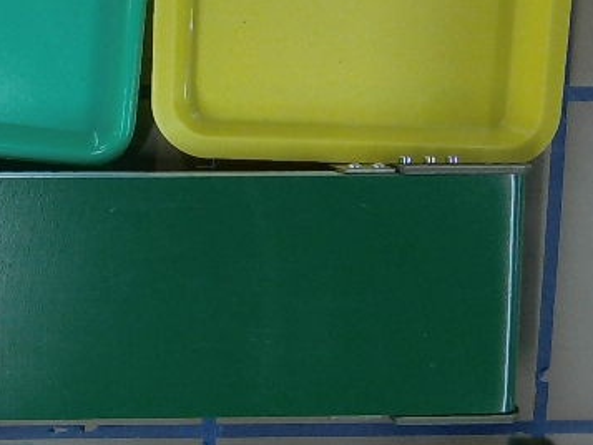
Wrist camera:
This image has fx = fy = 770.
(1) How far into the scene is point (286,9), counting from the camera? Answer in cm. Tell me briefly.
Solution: About 50.8 centimeters from the camera.
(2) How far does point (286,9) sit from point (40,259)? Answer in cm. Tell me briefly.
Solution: ~22.7 centimeters
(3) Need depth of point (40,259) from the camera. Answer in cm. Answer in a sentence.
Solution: It's roughly 44.6 centimeters from the lens.
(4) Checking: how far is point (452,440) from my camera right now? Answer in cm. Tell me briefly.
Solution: Roughly 58.3 centimeters.
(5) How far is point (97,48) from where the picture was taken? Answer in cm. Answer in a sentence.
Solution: Point (97,48) sits about 49.5 centimeters away.
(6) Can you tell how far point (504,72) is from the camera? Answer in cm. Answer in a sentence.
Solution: I'd say 53.6 centimeters.
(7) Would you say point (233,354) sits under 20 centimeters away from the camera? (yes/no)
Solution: no
